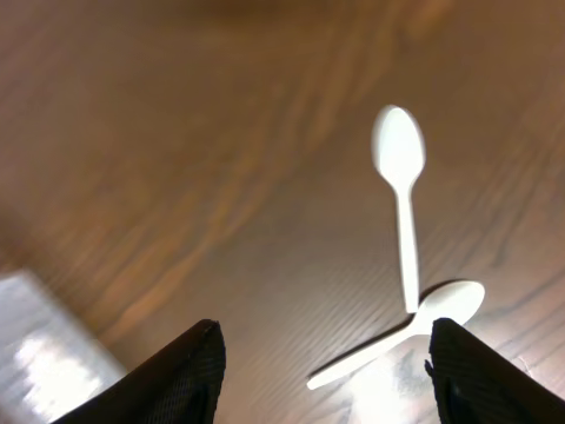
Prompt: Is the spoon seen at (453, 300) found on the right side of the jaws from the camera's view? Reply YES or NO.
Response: YES.

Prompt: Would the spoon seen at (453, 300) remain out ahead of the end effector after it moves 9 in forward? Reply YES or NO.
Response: NO.

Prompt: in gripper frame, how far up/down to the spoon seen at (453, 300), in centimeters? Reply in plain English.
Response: The TCP, moving up or down in gripper coordinates to center on the spoon seen at (453, 300), needs to go 12.9 cm down.

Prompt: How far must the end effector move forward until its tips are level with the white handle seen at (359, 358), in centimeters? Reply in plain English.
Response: Along the tool axis, the white handle seen at (359, 358) sits beyond the tool tip by 17.6 cm.

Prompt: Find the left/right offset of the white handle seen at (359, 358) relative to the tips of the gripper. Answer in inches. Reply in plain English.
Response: The lateral shift required before the jaws line up with the white handle seen at (359, 358) is 1.3 in right.

